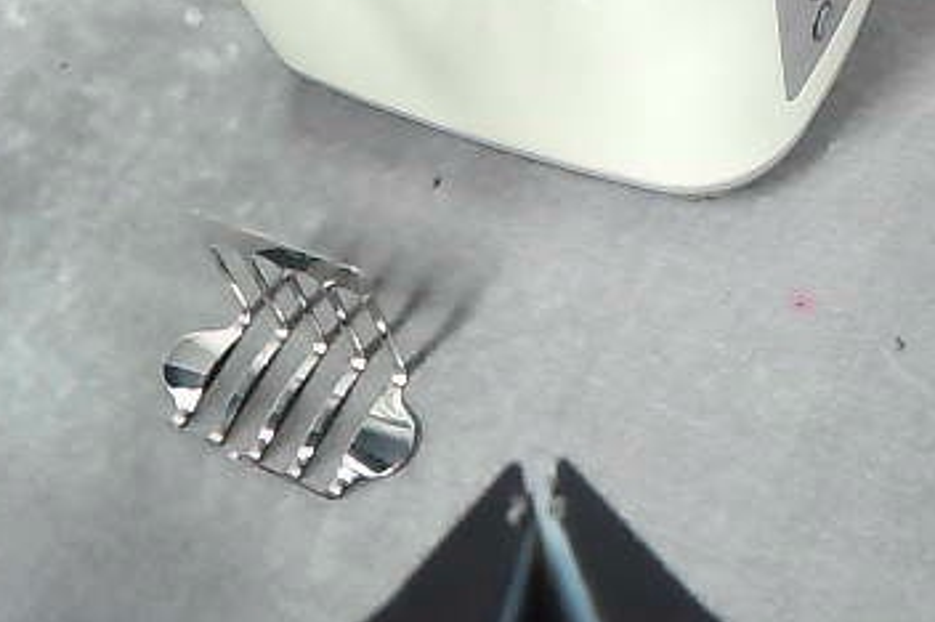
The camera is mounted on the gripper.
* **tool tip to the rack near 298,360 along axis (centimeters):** 31.3
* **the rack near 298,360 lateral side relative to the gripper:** left
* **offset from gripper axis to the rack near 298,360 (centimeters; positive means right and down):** (-9.3, 13.1)
